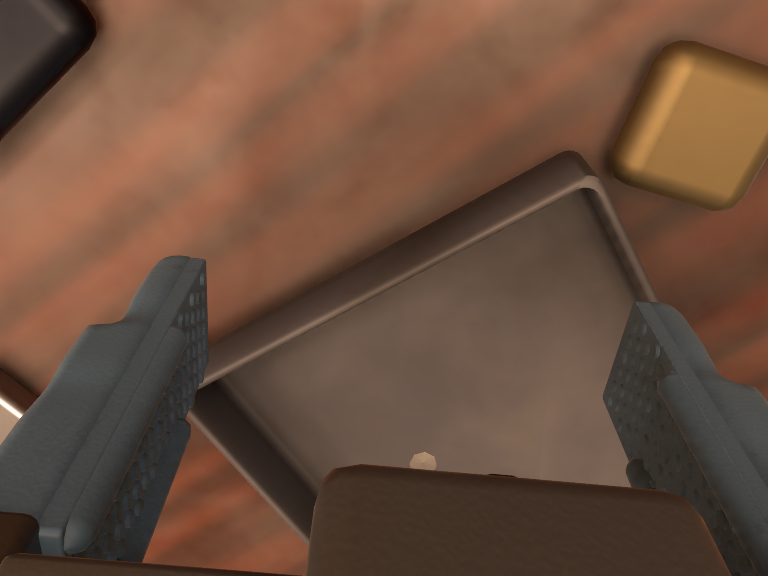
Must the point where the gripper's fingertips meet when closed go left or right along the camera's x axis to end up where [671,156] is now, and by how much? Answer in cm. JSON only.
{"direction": "right", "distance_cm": 6.9}

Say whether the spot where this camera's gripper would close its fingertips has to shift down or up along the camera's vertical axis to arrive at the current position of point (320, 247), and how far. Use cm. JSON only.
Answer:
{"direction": "up", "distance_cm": 2.3}

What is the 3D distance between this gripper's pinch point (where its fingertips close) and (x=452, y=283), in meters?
0.06

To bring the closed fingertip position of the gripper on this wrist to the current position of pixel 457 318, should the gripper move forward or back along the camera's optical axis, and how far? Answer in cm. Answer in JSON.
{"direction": "forward", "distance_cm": 6.1}

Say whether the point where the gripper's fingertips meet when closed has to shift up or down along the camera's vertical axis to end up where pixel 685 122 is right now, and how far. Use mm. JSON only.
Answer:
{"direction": "up", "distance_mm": 53}

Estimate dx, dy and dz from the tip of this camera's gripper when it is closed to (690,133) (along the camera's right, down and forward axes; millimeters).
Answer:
(73, -50, 20)

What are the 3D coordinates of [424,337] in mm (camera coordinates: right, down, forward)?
(13, 16, 222)

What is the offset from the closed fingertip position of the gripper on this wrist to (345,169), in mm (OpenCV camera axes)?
(-18, -45, 41)

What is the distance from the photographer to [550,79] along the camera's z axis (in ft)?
0.61

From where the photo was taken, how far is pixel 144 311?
0.13 metres

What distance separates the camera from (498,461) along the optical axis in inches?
9.72

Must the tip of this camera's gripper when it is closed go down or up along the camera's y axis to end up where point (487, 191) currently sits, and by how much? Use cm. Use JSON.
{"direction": "up", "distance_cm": 3.8}

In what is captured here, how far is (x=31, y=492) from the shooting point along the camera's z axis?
8.8 cm

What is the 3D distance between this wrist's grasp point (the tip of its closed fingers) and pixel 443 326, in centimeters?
6.4

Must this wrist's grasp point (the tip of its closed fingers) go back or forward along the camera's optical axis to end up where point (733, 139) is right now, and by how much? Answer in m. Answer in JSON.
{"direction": "forward", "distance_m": 0.020}

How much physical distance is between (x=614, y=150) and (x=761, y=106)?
0.04 meters

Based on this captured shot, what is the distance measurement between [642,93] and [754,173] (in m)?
0.04

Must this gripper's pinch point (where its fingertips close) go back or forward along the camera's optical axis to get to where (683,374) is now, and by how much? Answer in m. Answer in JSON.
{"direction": "back", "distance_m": 0.029}

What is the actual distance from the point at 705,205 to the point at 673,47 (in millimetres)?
44

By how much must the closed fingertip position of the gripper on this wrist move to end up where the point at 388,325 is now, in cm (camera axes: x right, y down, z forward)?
(-0.6, 0.2, 6.2)
